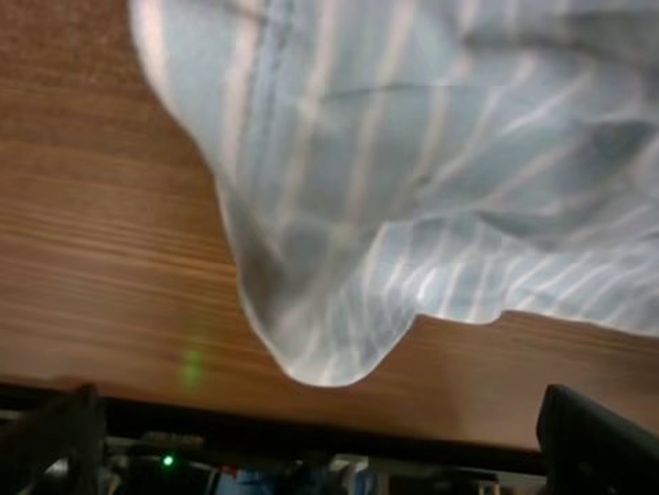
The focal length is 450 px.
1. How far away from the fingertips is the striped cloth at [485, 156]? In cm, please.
7.4 centimeters
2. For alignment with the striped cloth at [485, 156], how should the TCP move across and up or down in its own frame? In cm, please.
4.2 centimeters right / 4.2 centimeters up
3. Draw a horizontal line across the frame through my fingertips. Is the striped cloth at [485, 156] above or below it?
above
